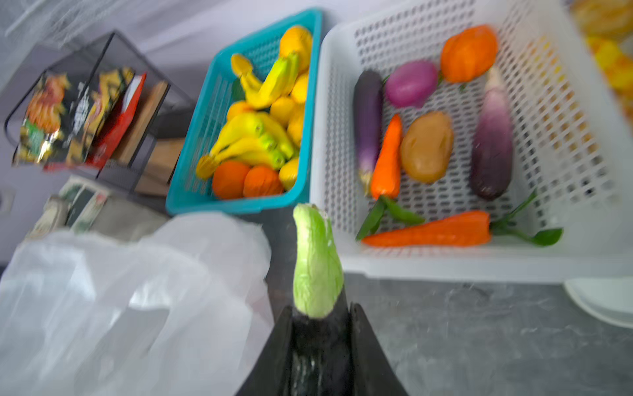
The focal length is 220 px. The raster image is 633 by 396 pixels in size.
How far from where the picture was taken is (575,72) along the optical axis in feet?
0.672

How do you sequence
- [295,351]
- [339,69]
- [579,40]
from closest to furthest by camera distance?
[295,351] → [579,40] → [339,69]

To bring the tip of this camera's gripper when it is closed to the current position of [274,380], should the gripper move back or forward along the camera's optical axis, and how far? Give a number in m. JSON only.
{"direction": "back", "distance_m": 0.037}

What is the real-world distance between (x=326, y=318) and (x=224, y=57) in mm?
551

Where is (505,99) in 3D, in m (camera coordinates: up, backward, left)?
(0.105, -0.278, -0.234)

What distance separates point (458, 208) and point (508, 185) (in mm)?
55

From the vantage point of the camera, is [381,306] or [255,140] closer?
[381,306]

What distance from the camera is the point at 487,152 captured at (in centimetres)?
25.9

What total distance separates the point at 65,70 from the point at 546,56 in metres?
0.749

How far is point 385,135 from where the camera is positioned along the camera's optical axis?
0.333 metres

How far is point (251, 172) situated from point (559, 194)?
0.389 m

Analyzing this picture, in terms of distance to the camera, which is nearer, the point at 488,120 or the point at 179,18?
the point at 488,120

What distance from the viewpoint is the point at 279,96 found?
418 mm

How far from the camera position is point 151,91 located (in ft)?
1.307

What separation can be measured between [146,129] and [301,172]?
299mm

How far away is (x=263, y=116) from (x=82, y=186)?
0.468 metres

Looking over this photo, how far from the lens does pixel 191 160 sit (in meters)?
0.408

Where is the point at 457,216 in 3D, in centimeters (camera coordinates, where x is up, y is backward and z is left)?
(-2.9, -25.5, -15.9)

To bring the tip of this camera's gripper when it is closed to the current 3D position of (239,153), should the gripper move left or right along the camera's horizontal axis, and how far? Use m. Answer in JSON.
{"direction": "left", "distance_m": 0.152}

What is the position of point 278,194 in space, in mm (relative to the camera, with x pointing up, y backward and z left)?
(-7, -371, 67)

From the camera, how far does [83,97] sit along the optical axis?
0.406 m

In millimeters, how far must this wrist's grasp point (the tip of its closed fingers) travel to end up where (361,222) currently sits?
233

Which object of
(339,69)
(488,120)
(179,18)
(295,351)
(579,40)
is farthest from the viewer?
(179,18)

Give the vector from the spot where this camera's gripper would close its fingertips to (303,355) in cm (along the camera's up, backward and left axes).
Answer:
(0.2, 2.5, 0.4)

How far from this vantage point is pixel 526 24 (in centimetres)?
25.9

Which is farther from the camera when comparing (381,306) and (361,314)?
(381,306)

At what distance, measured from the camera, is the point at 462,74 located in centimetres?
30.6
